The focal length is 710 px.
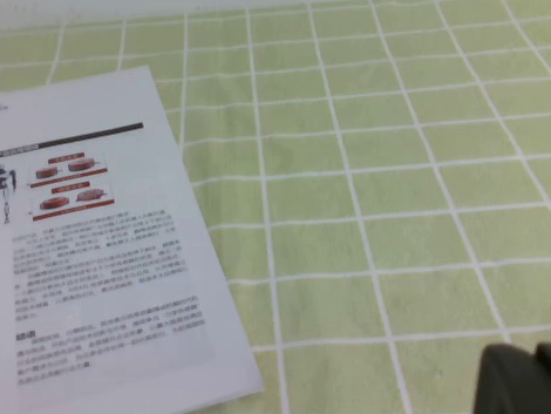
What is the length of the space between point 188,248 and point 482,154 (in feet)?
0.57

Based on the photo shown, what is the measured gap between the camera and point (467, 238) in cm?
35.3

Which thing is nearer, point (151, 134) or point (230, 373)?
point (230, 373)

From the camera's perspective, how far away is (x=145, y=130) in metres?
0.44

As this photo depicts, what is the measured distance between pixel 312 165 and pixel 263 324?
0.388 ft

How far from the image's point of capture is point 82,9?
54.9cm

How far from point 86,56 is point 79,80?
34 millimetres

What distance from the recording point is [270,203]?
0.38 m

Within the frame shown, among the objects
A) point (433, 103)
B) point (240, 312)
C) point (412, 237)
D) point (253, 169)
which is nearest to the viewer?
point (240, 312)

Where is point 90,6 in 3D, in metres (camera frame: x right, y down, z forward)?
(-0.143, -0.156, 0.549)

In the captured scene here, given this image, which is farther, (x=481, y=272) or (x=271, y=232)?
(x=271, y=232)

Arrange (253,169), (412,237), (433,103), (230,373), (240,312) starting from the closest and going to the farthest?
1. (230,373)
2. (240,312)
3. (412,237)
4. (253,169)
5. (433,103)

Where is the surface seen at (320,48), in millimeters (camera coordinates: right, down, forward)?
(32, -112, 506)

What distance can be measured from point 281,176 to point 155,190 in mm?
71

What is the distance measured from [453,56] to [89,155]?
25.1cm

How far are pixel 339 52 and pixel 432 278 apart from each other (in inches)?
8.74

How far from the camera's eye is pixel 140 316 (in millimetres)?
321

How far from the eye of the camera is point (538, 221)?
361mm

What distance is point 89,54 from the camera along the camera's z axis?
51.6 centimetres

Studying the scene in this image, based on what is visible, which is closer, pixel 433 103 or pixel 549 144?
pixel 549 144

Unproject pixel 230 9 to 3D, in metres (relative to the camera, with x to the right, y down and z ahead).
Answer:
(-0.036, -0.155, 0.559)

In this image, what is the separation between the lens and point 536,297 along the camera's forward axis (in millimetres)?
323

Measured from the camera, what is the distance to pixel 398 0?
0.56 m
